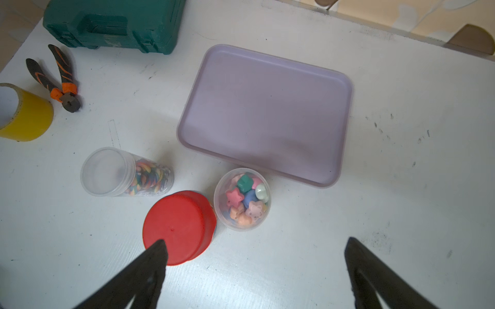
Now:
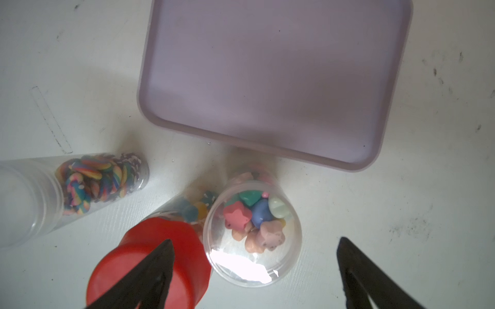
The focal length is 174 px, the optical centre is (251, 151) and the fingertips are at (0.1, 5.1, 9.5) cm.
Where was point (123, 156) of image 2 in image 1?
[160, 166]
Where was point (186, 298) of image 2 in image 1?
[201, 228]
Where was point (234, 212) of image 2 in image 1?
[232, 192]
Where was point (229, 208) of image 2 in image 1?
[230, 190]
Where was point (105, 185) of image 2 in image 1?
[150, 178]
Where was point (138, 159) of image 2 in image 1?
[169, 170]
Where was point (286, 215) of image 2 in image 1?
[265, 198]
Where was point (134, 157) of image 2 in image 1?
[166, 168]
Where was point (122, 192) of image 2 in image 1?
[156, 188]
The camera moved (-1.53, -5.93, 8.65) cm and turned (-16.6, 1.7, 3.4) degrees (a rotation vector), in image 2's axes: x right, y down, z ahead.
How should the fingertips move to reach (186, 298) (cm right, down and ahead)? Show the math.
In image 1: (201, 228)
Lens distortion: small
Corrected for the turn = (201, 228) rotated by (16.6, -1.7, -3.4) degrees = (203, 176)
Shift in y = 176 − 298 = -122 px
Pixels from centre = 176 − 151 = 25 px
Depth = (focal length × move down − pixels from centre × move ahead) ÷ shift = (174 × (-5.93) − 25 × 8.65) ÷ (-122) = (-1031.82 − 216.25) ÷ (-122) = -1248.07 ÷ (-122) = 10.2 cm
Right of the camera ≈ -3.8 cm
Down from the camera ≈ 8.1 cm
From the fingertips = (right, down, depth) − fingertips = (-3.8, 8.1, 10.2) − (0.1, 5.1, 9.5) = (-3.9, 3.0, 0.7) cm
Would the fingertips close on that exact spot? no
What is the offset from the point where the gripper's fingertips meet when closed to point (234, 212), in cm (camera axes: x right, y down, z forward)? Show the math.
In image 1: (232, 192)
Lens distortion: small
Corrected for the turn = (232, 192) rotated by (16.6, -1.7, -3.4) degrees = (228, 142)
Shift in y = 142 − 212 = -70 px
Pixels from centre = 142 − 151 = -9 px
Depth = (focal length × move down − pixels from centre × move ahead) ÷ shift = (174 × (-5.93) − (-9) × 8.65) ÷ (-70) = (-1031.82 − (-77.85)) ÷ (-70) = -953.97 ÷ (-70) = 13.6 cm
Right of the camera ≈ -1.3 cm
Down from the camera ≈ 4.5 cm
From the fingertips = (right, down, depth) − fingertips = (-1.3, 4.5, 13.6) − (0.1, 5.1, 9.5) = (-1.4, -0.6, 4.1) cm
Would the fingertips close on that exact spot? no
